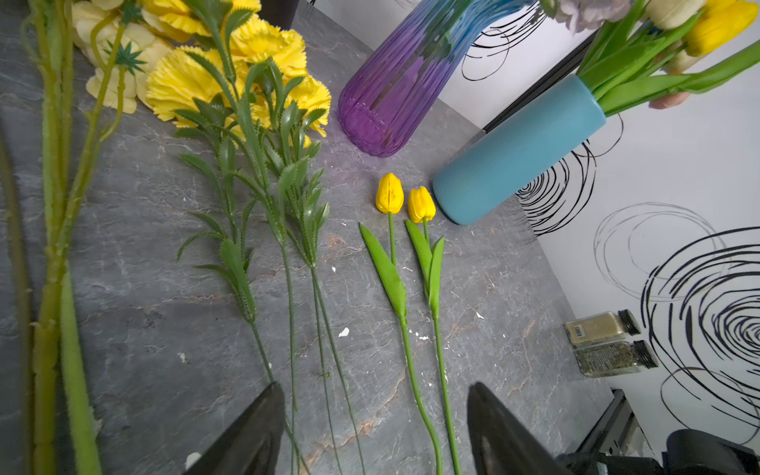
Question: Which direction, right or left, would you tug the blue vase seen at (x=529, y=142) to get it nearer the middle of the image?
Options: left | right
Answer: left

Question: Which way, right or left, would the purple vase seen at (x=389, y=94) travel in the picture if someone kicked it straight away from the blue vase seen at (x=529, y=142)?
Options: left | right
Answer: left

